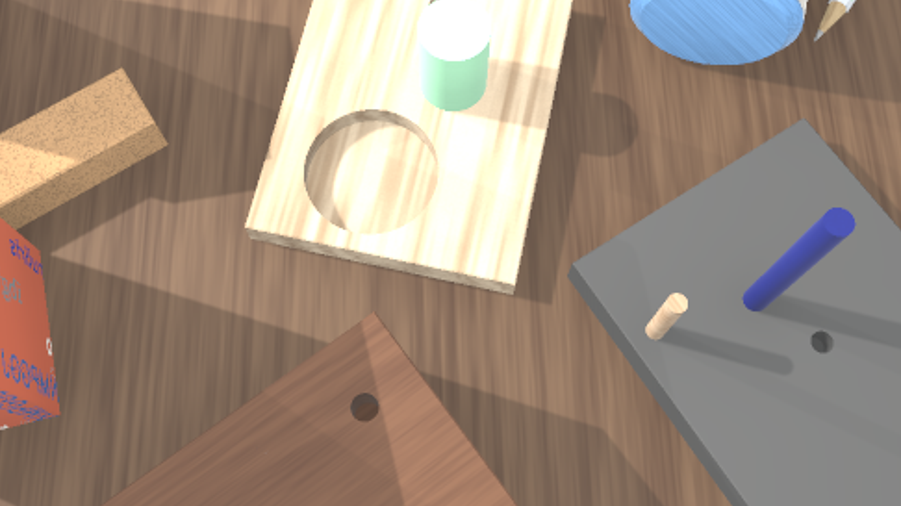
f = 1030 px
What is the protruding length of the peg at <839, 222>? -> approx. 2.7 inches
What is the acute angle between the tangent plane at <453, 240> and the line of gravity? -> approx. 90 degrees
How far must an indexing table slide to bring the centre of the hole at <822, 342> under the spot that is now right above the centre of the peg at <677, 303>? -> approx. 1.9 inches
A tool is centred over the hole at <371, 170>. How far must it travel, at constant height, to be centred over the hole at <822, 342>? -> approx. 5.7 inches
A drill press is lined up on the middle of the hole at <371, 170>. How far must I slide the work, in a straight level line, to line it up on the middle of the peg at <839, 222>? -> approx. 4.8 inches
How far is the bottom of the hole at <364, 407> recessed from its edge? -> approx. 0.5 inches
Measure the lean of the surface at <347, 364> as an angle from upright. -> approx. 90 degrees
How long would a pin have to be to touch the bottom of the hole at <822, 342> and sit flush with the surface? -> approx. 0.3 inches
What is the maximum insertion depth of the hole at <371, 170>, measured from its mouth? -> approx. 0.3 inches
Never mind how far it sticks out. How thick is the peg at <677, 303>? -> approx. 0.2 inches
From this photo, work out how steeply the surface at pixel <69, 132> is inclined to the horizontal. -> approx. 0 degrees
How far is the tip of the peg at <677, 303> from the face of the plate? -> approx. 1.2 inches
